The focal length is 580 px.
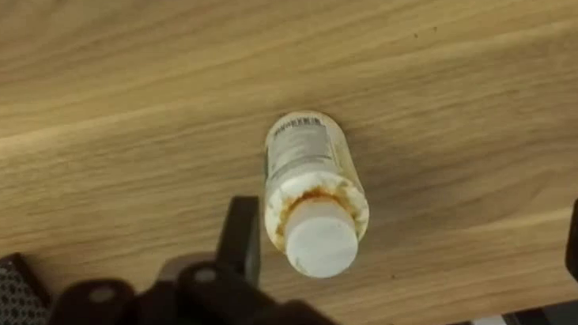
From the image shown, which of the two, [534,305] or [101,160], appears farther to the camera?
[534,305]

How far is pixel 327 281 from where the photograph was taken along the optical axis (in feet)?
1.10

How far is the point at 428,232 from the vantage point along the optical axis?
323 millimetres

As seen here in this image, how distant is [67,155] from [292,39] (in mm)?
128

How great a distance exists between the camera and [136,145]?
0.30 meters

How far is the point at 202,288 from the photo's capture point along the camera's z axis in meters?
0.11

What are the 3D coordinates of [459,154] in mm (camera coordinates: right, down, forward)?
(90, -4, 304)

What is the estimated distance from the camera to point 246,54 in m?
0.28

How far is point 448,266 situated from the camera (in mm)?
333

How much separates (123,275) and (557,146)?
24.6cm

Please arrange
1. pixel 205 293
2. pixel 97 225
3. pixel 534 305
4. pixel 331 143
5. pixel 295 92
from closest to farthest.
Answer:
pixel 205 293 < pixel 331 143 < pixel 295 92 < pixel 97 225 < pixel 534 305

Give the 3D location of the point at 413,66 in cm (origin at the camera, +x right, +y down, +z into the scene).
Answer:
(6.2, -4.8, 28.3)

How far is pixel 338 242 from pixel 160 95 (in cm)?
12.7

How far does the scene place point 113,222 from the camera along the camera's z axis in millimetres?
315

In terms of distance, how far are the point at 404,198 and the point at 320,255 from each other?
4.47 inches

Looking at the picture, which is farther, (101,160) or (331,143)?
(101,160)

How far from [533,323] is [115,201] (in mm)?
255

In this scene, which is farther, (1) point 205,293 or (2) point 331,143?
(2) point 331,143

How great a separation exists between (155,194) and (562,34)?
0.22 meters

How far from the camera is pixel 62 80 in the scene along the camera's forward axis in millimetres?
282

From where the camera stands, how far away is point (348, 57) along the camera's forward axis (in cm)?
28.1

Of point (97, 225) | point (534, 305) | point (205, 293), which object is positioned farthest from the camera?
point (534, 305)

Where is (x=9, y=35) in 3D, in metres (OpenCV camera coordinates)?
(-0.130, -0.059, 0.273)
